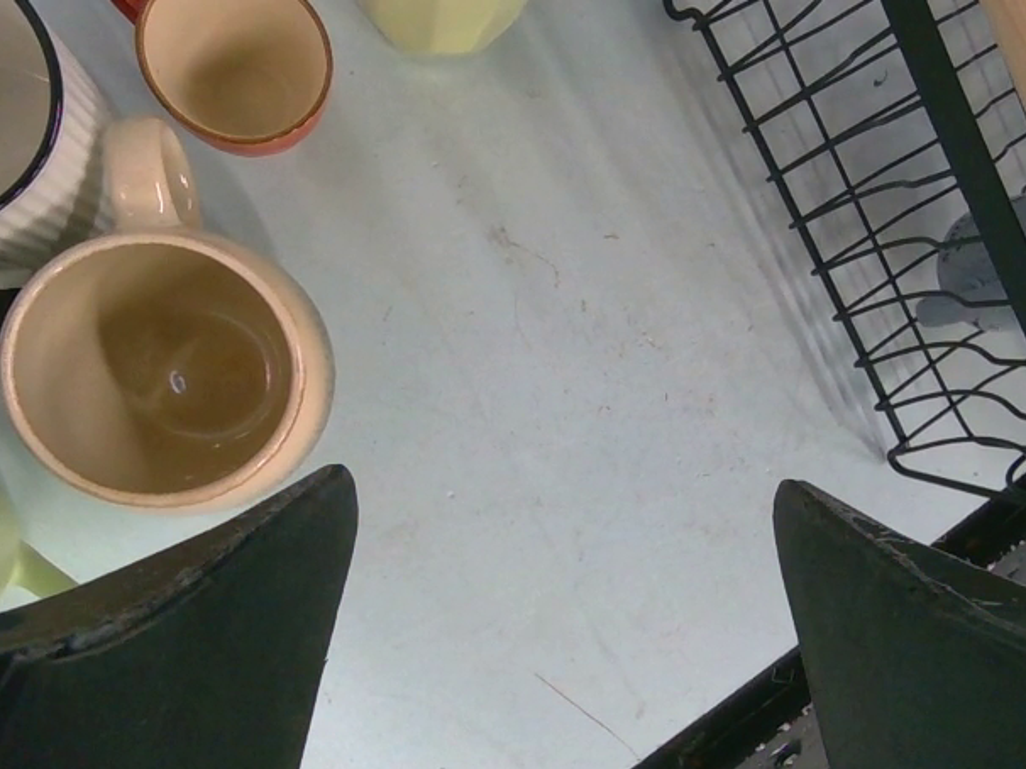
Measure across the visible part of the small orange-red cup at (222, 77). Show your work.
Actual span ≈ 6.2 cm
Edge pixels: (146, 77), (330, 77)
Apparent span = 330 - 146 = 184 px
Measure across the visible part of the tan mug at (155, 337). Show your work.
Actual span ≈ 8.8 cm
Edge pixels: (26, 444), (256, 254)
Apparent span = √((256 - 26)² + (444 - 254)²) = 298 px
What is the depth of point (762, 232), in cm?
38.5
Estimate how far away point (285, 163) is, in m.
0.314
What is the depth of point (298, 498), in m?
0.124
